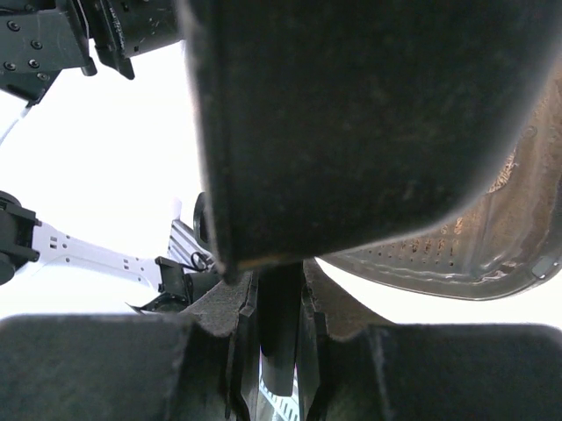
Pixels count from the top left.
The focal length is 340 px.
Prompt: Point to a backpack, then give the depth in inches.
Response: I don't see the backpack anywhere in the frame.

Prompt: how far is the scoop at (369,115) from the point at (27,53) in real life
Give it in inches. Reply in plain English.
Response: Around 10.3 inches, point to point.

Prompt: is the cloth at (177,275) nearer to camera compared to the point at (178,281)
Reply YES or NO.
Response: I can't tell, because I don't see any cloth.

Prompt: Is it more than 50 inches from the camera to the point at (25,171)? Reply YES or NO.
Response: NO

